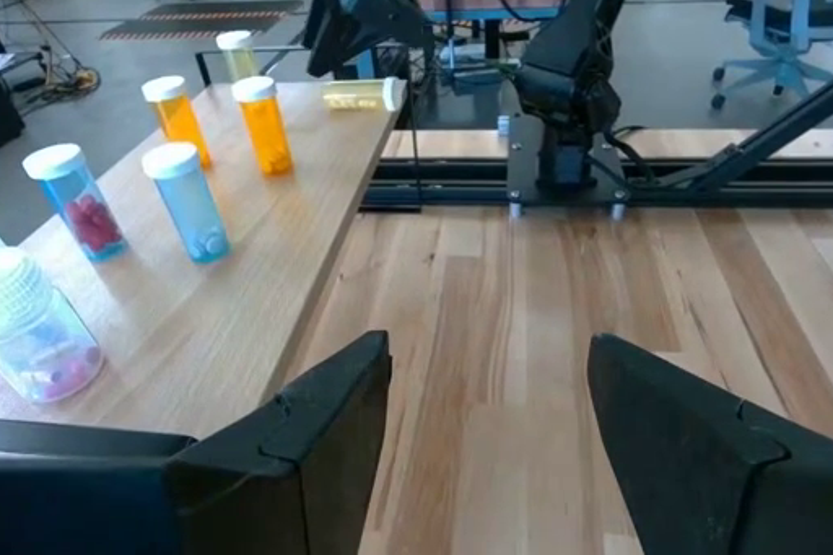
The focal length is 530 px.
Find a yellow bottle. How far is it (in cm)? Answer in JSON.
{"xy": [254, 90], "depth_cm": 32.9}
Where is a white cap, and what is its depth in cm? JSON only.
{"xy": [59, 158], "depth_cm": 26.9}
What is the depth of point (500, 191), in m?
0.570
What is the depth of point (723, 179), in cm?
53.3
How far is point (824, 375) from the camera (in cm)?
38.3
